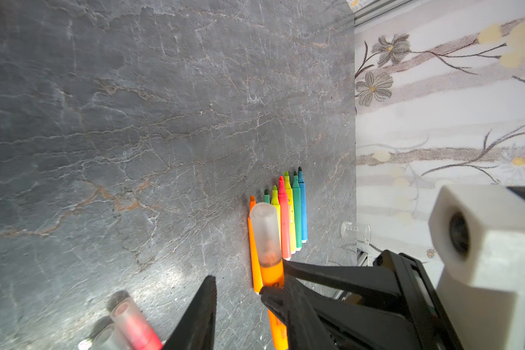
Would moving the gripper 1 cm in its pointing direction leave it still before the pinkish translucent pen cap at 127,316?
yes
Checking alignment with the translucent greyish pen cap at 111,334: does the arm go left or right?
left
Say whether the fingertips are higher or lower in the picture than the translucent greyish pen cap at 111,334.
higher
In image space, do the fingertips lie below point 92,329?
no
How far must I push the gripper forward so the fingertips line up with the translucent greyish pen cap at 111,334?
roughly 1.6 cm
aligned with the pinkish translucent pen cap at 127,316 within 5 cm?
no
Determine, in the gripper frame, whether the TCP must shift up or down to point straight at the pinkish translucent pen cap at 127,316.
down
